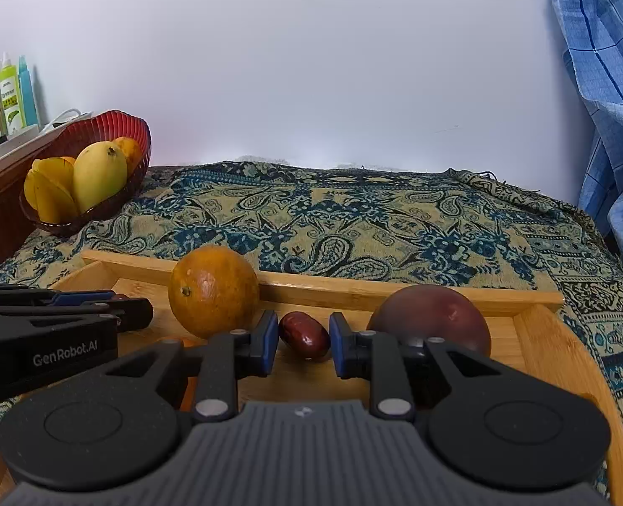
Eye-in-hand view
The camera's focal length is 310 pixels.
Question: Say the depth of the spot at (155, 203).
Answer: Roughly 350 millimetres.

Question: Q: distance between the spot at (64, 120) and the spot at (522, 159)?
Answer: Somewhere around 919 millimetres.

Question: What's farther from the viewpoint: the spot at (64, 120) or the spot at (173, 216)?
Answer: the spot at (64, 120)

